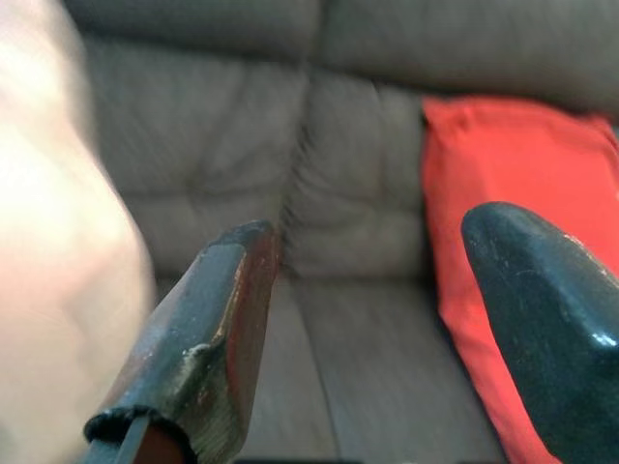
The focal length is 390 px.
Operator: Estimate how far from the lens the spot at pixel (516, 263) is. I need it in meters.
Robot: Approximately 0.074 meters
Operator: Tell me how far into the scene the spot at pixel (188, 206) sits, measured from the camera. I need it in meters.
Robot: Approximately 0.537 meters
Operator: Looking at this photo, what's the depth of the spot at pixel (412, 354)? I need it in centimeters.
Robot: Approximately 55.0 centimeters
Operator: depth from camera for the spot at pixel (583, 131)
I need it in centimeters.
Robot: Approximately 65.0 centimeters
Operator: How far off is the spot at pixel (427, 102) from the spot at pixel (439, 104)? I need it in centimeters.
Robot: Approximately 1.9 centimeters
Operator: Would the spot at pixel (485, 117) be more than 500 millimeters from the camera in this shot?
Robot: Yes
